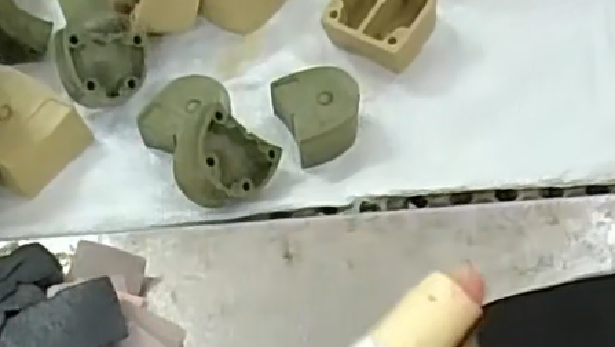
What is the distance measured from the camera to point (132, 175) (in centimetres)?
44.0

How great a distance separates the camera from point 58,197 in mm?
431

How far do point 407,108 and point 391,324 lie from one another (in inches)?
11.60

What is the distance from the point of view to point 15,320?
0.33m

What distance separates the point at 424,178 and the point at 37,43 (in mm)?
239

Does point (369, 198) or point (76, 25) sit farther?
point (76, 25)

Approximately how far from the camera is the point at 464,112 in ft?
1.46

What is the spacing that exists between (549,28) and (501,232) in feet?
0.50

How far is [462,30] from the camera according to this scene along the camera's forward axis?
0.48 m

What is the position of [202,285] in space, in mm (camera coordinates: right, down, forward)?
(-49, 53, 376)

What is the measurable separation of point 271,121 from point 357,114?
0.05 m

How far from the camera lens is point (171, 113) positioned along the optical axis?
1.437 ft

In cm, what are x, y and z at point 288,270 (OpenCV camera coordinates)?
(-0.9, 4.6, 37.7)

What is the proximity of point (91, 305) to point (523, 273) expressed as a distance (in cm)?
19.2

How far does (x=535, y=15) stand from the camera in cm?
48.1

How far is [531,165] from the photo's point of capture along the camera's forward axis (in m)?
0.42

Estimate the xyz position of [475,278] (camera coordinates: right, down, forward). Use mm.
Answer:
(36, 23, 171)

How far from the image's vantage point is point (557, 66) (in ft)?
1.51

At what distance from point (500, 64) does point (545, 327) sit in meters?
0.31
